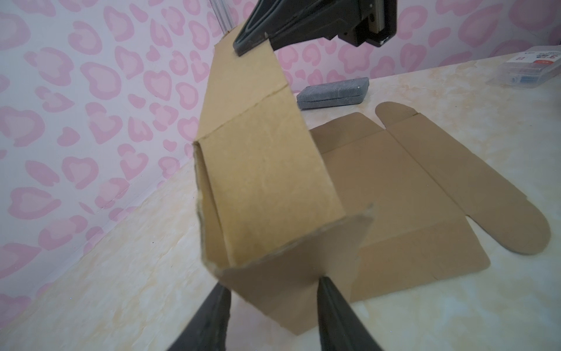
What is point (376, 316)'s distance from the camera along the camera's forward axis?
0.527 feet

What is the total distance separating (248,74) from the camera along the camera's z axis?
0.112 m

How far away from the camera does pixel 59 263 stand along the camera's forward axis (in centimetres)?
40.8

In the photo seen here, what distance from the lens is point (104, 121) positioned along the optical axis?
1.468 ft

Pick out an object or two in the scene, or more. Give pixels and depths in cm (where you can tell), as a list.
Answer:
- clear plastic case (528, 69)
- grey block (334, 91): 44.2 cm

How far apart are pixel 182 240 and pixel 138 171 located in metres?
0.288

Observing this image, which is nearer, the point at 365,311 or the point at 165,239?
the point at 365,311

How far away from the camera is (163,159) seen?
0.548 m

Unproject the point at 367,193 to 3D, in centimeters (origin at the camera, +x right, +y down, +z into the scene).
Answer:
(11.6, 2.1, 24.2)

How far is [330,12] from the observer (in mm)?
119

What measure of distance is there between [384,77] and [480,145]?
0.961ft

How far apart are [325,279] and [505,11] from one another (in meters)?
0.595

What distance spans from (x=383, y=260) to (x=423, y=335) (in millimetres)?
54

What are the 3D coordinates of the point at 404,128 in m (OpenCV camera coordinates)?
(0.206, -0.069, 0.307)

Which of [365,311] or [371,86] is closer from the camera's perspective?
[365,311]

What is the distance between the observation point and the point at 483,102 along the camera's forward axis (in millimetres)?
287

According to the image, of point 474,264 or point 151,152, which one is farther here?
point 151,152

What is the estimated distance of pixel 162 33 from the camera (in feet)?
1.709
